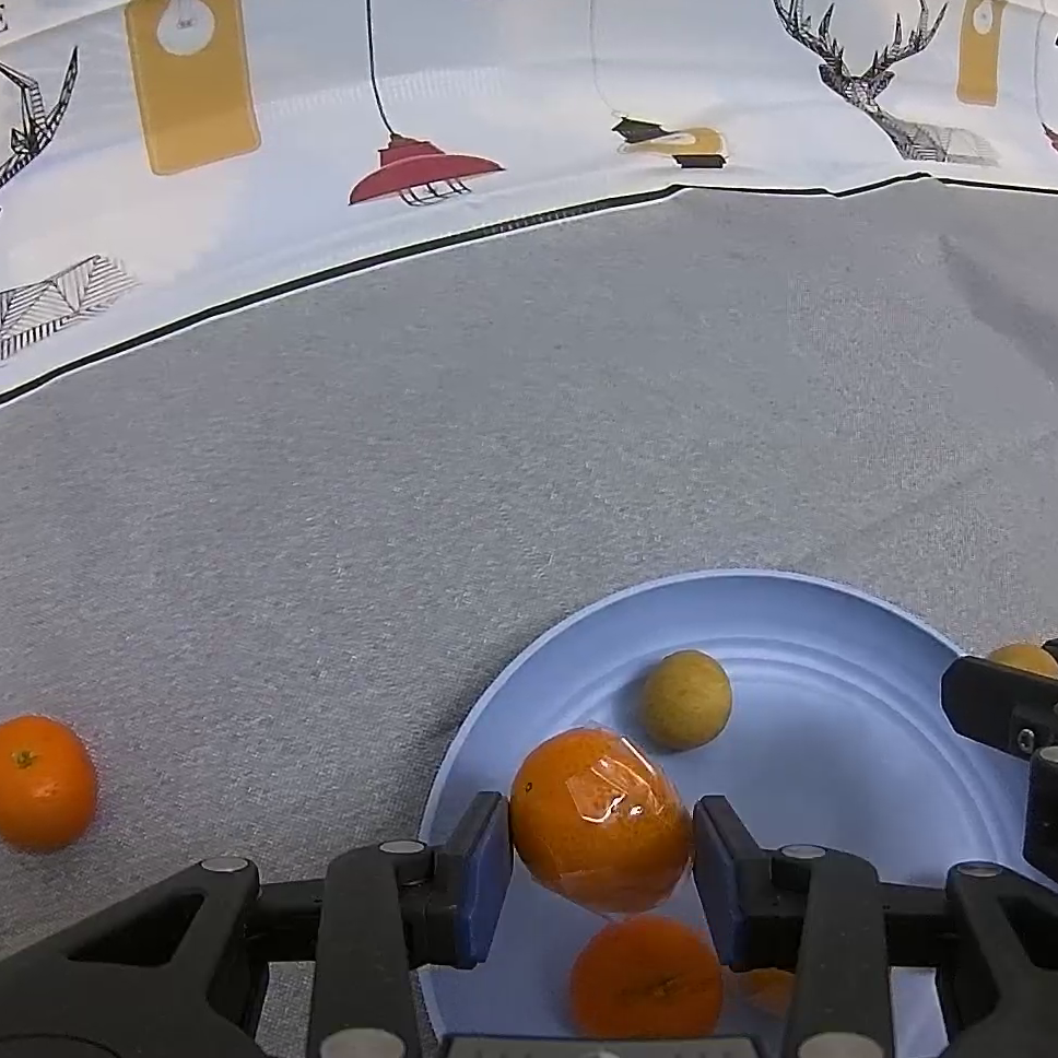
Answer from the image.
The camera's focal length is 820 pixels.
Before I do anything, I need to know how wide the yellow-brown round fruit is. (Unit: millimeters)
28
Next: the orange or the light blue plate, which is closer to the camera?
orange
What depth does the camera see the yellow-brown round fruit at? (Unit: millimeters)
229
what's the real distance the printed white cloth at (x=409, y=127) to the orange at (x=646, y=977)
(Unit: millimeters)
418
